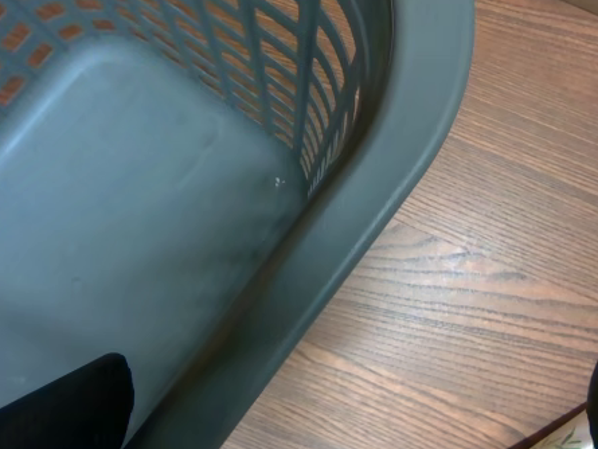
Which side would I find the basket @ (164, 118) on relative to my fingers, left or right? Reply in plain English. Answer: To center on the basket @ (164, 118), the arm must translate left.
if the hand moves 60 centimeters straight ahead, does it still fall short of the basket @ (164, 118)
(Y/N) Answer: N
